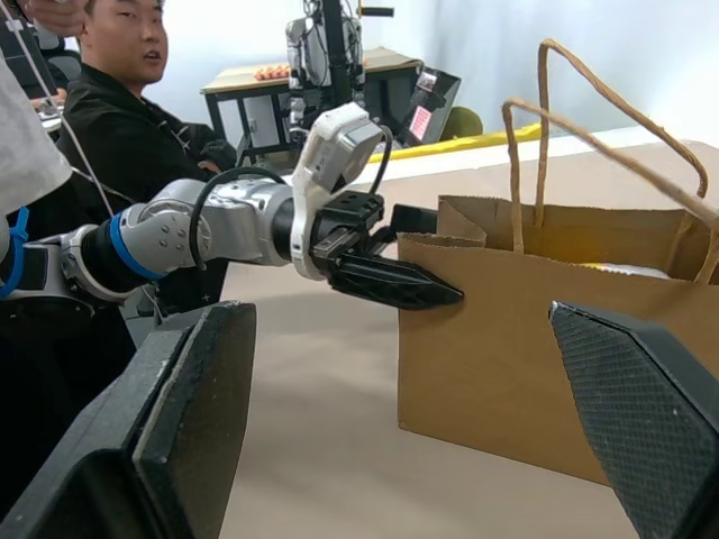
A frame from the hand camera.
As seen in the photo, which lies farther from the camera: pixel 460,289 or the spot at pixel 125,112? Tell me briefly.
The spot at pixel 125,112 is deeper.

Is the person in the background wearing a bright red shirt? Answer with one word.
No

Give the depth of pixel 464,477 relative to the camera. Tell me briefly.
It's about 0.262 m away.

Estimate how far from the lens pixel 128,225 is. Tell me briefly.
Its depth is about 0.331 m.

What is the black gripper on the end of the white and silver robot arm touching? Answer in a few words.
A brown paper bag

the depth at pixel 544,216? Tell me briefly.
Pixel 544,216 sits about 0.269 m away.

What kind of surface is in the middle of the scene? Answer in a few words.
A plain beige tabletop

